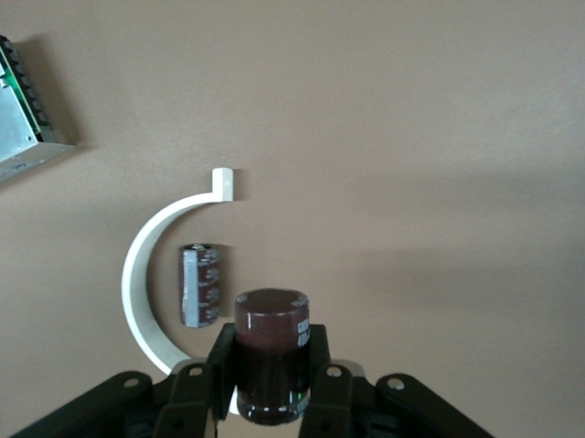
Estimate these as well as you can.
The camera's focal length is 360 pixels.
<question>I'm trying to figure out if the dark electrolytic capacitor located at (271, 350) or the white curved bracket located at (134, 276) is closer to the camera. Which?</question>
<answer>dark electrolytic capacitor</answer>
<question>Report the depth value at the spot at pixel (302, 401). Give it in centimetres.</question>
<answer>13.9</answer>
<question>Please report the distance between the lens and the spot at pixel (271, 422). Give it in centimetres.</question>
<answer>13.3</answer>
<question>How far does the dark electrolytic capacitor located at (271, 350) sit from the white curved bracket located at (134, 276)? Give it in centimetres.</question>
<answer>19.7</answer>
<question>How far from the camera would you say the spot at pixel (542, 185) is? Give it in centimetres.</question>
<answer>25.9</answer>
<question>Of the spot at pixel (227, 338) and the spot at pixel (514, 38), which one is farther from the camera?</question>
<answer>spot at pixel (514, 38)</answer>
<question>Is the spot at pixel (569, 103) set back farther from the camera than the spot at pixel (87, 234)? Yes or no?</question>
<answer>No.</answer>
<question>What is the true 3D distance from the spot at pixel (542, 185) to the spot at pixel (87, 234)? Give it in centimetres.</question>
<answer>36.8</answer>
